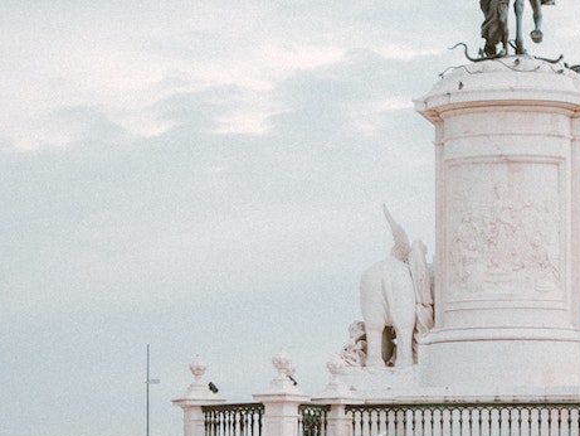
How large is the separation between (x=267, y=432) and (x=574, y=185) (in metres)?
6.63

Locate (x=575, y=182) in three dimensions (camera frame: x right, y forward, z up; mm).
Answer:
(4739, 32430, 597)

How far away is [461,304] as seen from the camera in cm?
3206

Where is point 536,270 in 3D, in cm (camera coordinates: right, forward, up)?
(402, 3187, -85)

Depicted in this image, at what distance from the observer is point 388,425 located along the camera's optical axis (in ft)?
99.7

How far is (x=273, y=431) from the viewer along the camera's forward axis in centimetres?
3052

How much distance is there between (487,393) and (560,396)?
128 cm

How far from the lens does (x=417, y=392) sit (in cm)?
3122

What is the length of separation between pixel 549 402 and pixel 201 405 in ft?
19.0

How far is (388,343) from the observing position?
33631 millimetres

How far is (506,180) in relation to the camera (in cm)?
3197

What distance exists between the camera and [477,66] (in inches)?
1295

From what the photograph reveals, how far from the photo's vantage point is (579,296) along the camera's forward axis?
107 ft

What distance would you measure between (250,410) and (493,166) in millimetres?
5596

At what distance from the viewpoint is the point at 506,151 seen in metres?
32.0

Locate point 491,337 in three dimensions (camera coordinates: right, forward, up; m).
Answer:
(3.23, 31.45, -1.91)

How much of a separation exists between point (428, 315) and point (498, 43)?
4792 mm
